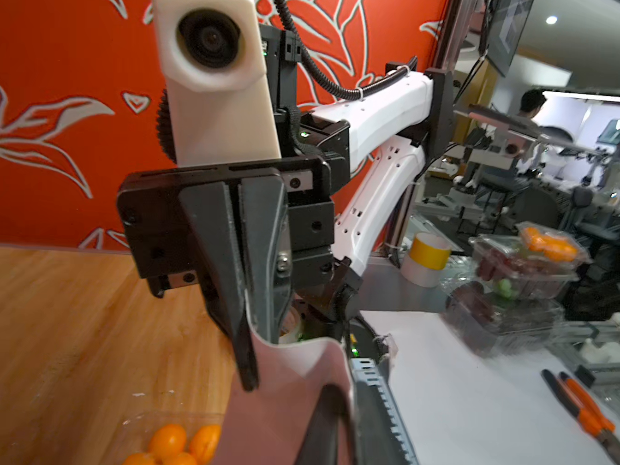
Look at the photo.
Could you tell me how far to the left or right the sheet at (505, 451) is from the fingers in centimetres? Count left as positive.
-21.0
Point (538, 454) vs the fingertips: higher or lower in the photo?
lower
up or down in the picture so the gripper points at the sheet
down
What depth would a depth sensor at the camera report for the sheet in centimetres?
39.4
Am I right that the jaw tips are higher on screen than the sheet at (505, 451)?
yes
